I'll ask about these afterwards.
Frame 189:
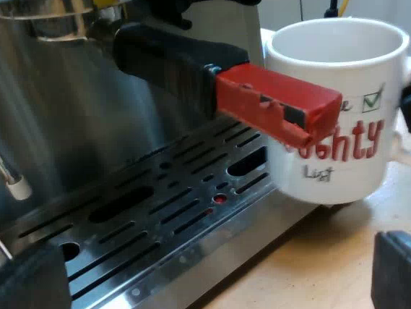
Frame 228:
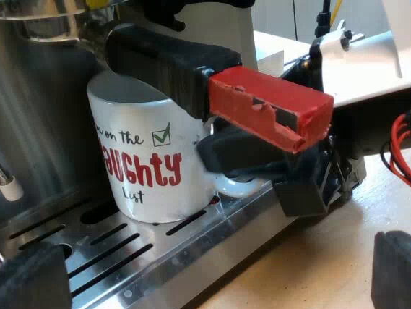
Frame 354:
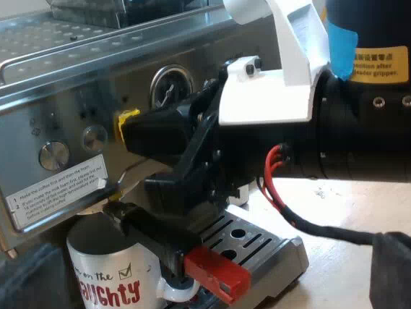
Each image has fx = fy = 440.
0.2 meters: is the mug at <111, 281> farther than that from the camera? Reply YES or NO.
YES.
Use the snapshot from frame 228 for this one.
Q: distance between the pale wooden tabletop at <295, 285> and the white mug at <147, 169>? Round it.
~0.14 meters
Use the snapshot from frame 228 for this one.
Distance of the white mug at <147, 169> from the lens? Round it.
Estimated at 0.29 meters.
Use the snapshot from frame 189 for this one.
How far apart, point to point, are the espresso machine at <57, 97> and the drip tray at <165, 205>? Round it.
Best guess: 0.11 meters.
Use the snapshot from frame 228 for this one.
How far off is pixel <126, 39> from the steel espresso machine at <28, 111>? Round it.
Just about 0.13 meters.
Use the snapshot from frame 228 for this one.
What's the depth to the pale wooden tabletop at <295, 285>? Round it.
It's 0.33 meters away.
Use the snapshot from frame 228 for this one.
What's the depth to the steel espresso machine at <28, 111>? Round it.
Depth: 0.31 meters.
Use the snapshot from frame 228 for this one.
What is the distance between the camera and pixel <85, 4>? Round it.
That's 0.21 meters.
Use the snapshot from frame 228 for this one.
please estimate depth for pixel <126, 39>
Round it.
Around 0.21 meters.
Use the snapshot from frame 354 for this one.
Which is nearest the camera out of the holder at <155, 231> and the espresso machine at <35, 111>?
The espresso machine, it seems.
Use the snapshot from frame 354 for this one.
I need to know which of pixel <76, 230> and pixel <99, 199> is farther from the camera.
Pixel <76, 230>, by depth.
